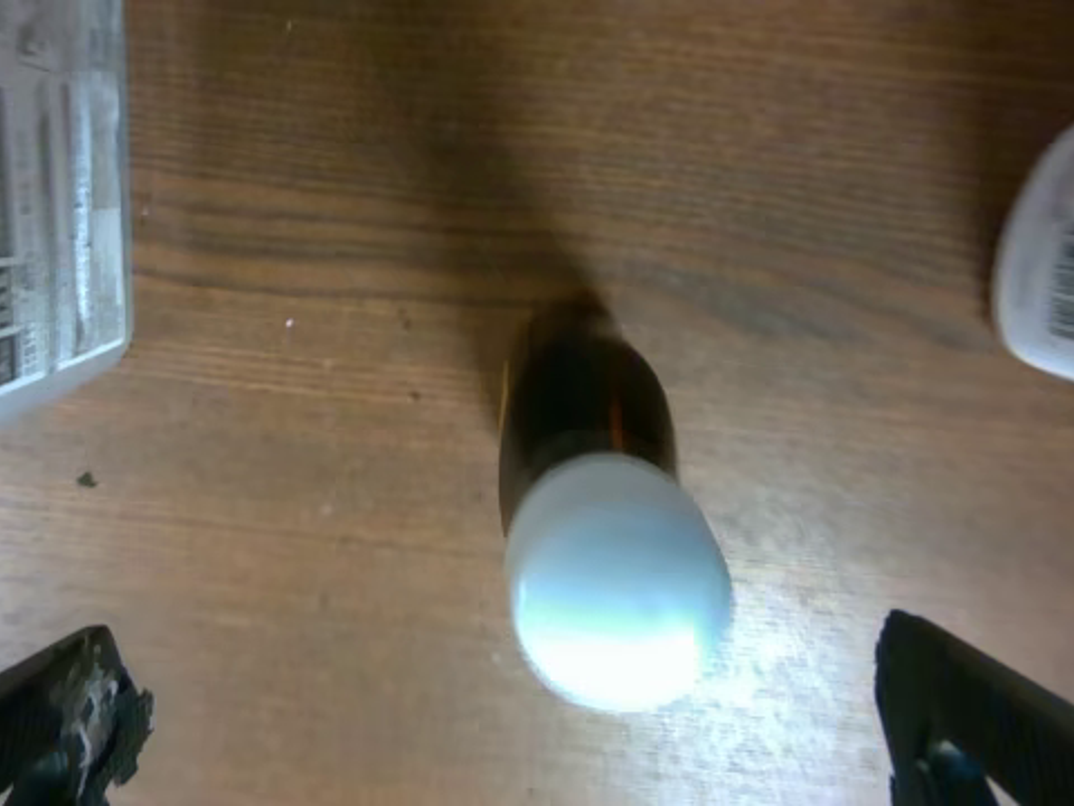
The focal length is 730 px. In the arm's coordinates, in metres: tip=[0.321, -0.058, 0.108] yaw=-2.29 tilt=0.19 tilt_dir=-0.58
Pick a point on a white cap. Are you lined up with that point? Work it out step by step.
White cap: pixel (620, 585)
Spot straight below the gripper: (485, 430)
Gap right in the image ≈ 0.019 m
Gap up in the image ≈ 0.011 m (measured parallel to the ground, though from here the point appears below the landing spot)
Image right, in the arm's axes = (cos(yaw), sin(yaw)) = (cos(-2.29), sin(-2.29)) = (-0.659, -0.752)
Image up, in the arm's axes = (-sin(yaw), cos(yaw)) = (0.752, -0.659)
Move = gap right * image right + gap up * image up = 0.019 * (-0.659, -0.752) + 0.011 * (0.752, -0.659) = (-0.004, -0.022) m
Target = tip + move = (0.321, -0.058) + (-0.004, -0.022) = (0.317, -0.080) m
Distance to move = sqrt((-0.004)^2 + (-0.022)^2) = 0.022 m
Lined up (within 0.02 m)? 0.022 >= 0.02, so no
